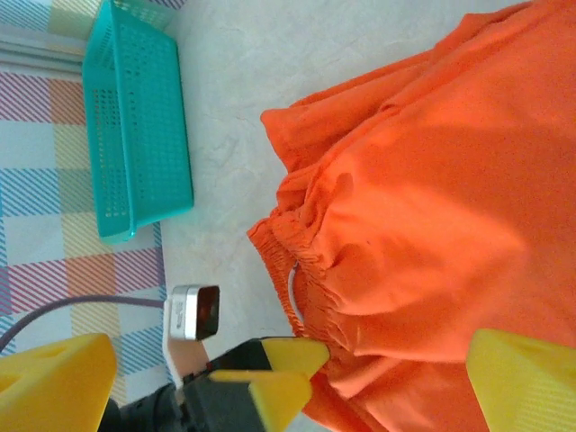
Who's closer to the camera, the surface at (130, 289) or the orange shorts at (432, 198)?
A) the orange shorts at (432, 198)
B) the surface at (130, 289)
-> A
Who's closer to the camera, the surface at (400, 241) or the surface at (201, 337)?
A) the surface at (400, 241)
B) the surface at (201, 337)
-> A
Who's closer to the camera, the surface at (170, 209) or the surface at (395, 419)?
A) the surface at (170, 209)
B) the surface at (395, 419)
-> B
